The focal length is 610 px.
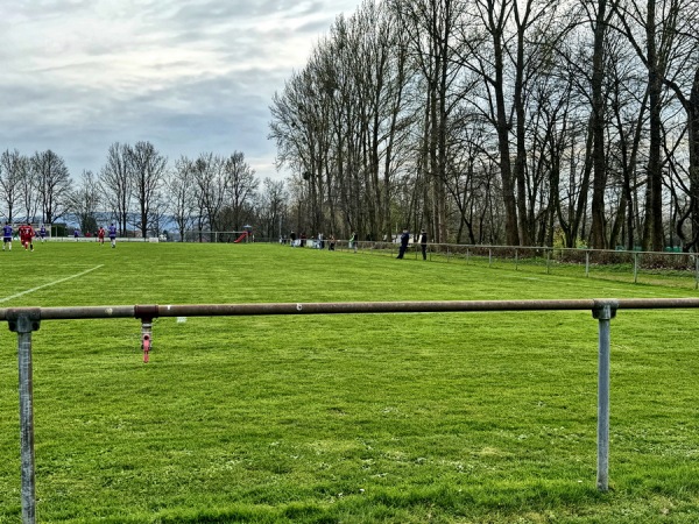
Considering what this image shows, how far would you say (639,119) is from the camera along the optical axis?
3120cm

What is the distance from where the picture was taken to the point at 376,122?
55875 mm

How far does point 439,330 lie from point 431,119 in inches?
1420

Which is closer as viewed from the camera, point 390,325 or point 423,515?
point 423,515

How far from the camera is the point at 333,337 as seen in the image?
955 cm

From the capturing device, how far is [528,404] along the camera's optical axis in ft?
19.2

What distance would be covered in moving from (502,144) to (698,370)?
99.6 ft

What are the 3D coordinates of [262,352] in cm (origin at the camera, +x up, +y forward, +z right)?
(-124, 834, -119)

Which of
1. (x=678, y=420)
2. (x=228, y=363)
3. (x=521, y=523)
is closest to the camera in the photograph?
(x=521, y=523)

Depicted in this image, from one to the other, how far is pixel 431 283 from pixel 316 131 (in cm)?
4984

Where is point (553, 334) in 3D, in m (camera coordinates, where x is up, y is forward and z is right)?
(-1.20, 10.02, 3.36)

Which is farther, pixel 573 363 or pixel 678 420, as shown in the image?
pixel 573 363

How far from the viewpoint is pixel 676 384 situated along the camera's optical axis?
22.1ft

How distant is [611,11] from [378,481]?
31.7m

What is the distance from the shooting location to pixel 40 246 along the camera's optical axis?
177ft

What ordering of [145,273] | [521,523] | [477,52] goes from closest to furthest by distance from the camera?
[521,523]
[145,273]
[477,52]

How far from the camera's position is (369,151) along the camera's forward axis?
58.6 m

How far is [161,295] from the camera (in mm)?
14688

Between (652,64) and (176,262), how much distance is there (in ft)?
77.2

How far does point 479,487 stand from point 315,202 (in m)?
71.7

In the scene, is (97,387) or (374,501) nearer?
(374,501)

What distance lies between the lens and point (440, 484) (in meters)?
3.85

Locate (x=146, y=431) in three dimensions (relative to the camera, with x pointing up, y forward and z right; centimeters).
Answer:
(-138, 498, -166)
